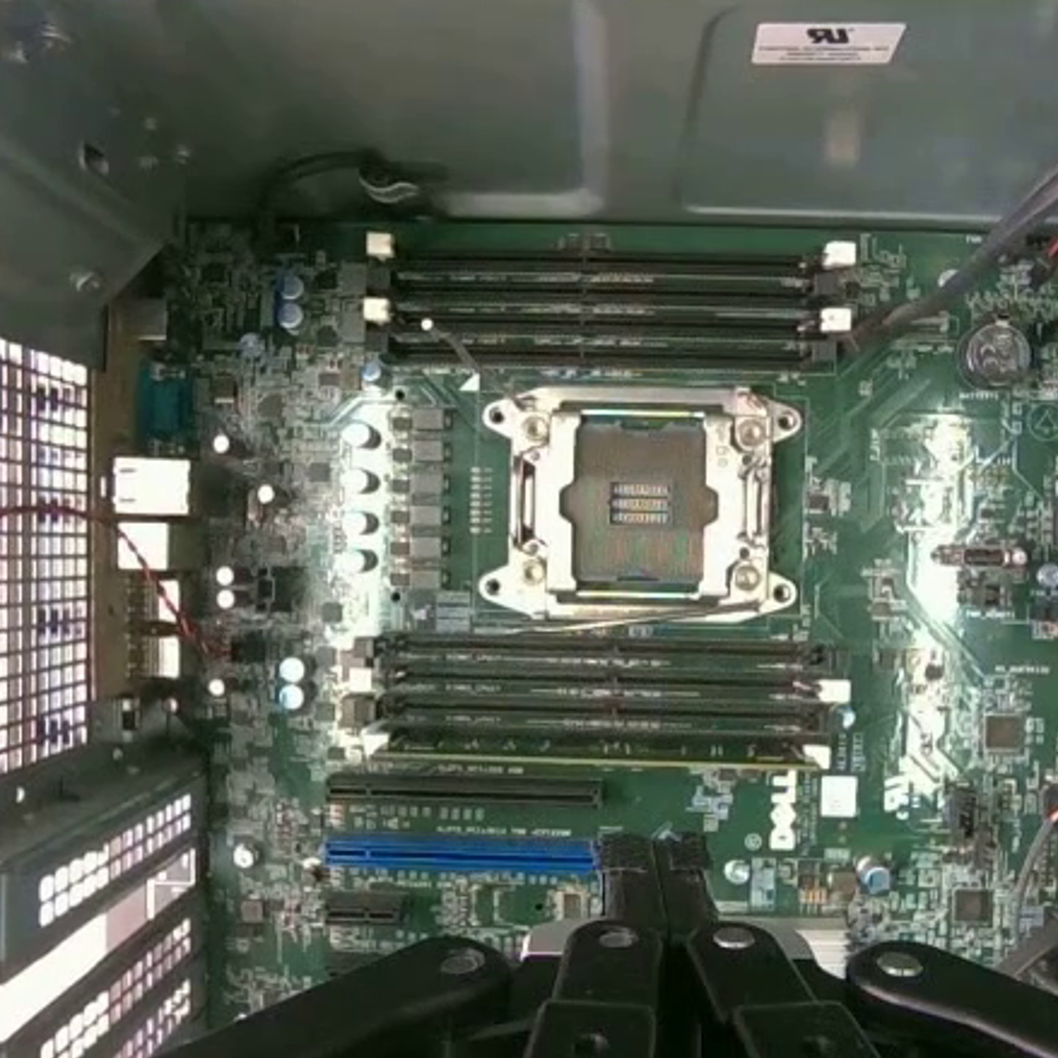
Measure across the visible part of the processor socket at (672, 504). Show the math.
Actual size ~ 8.4 cm
Opposite edges: (511, 502), (768, 506)
Apparent size = sqrt((768 - 511)**2 + (506 - 502)**2) = 257 px
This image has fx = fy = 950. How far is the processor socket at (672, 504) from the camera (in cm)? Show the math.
Distance from the camera = focal length * actual size / apparent size = 950 * 8.4 / 257 = 31.1 cm
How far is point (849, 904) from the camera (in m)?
0.315
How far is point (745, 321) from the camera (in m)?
0.308
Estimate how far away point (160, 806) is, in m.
0.286
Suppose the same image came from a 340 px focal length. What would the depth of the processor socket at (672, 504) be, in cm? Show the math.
Distance from the camera = focal length * actual size / apparent size = 340 * 8.4 / 257 = 11.1 cm
